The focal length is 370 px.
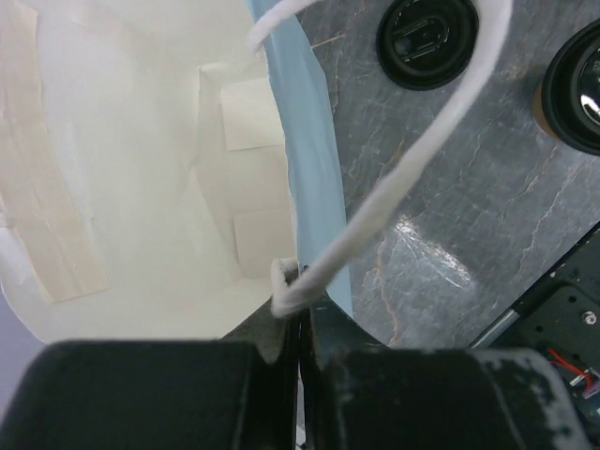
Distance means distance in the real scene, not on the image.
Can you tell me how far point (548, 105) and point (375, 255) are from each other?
20.5 centimetres

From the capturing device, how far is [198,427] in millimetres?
29

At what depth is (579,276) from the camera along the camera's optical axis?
13.17 inches

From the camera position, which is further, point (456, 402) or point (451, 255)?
point (451, 255)

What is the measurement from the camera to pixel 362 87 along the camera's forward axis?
36.3 centimetres

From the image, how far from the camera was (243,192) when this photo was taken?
362 millimetres

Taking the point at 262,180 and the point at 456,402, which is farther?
the point at 262,180

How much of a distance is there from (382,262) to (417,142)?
0.127 metres

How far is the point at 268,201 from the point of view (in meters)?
0.367

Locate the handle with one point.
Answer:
[403, 178]

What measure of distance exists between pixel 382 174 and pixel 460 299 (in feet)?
0.493

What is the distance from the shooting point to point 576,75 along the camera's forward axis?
22.5 centimetres

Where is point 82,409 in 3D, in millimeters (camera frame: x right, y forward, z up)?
(-19, 30, -15)

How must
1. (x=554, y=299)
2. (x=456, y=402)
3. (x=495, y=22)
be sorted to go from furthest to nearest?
1. (x=554, y=299)
2. (x=495, y=22)
3. (x=456, y=402)

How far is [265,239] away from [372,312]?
0.145 m

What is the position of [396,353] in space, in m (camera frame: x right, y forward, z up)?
(0.008, 0.033, -0.012)

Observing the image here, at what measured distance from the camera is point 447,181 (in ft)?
1.165

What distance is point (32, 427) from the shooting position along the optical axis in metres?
0.029
